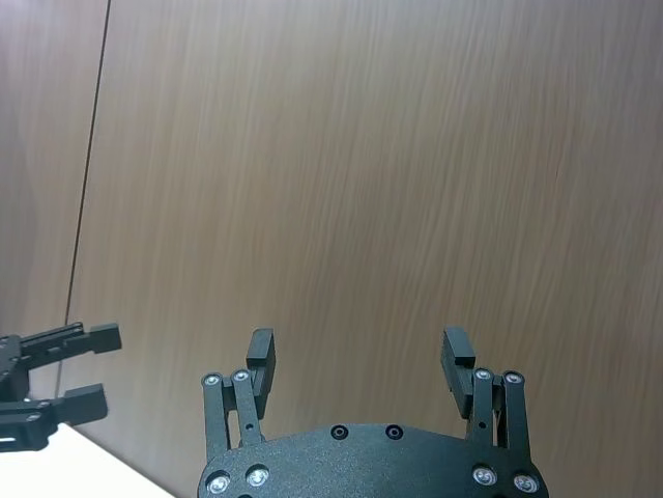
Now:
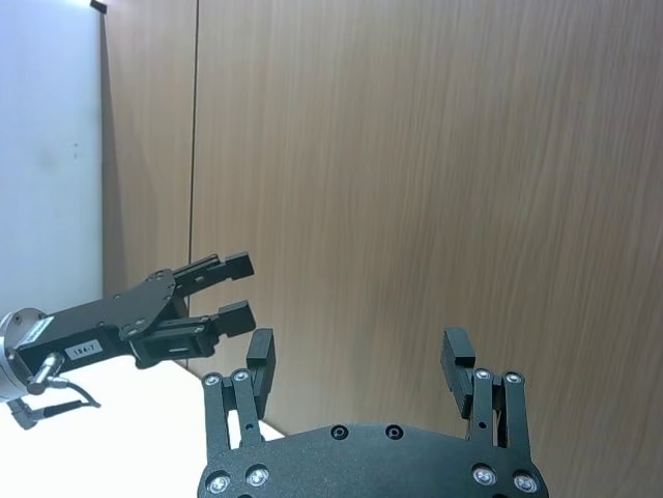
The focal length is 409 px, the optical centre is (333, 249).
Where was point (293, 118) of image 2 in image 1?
[203, 145]
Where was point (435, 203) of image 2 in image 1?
[342, 242]
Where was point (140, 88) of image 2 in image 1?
[30, 93]
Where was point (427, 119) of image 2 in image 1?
[337, 160]
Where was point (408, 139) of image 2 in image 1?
[318, 177]
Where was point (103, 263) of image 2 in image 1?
out of view
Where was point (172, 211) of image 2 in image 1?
[58, 231]
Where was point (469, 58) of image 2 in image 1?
[378, 107]
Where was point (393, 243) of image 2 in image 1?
[298, 279]
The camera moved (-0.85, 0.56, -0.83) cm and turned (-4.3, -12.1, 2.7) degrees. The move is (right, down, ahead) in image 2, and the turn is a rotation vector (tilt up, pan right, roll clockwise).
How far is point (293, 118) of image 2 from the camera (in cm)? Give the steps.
Match in image 1: (203, 145)
Lens distortion: small
Without the rotation = (203, 145) rotated by (4.3, 12.1, -2.7) degrees = (286, 121)
Disparity in x = 286 − 293 = -7 px, too small to triangulate
Depth ≈ 51.4 cm
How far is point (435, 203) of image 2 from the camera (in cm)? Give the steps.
Match in image 1: (342, 242)
Lens distortion: small
Without the rotation = (342, 242) rotated by (4.3, 12.1, -2.7) degrees = (429, 208)
Disparity in x = 429 − 435 = -6 px, too small to triangulate
Depth ≈ 40.6 cm
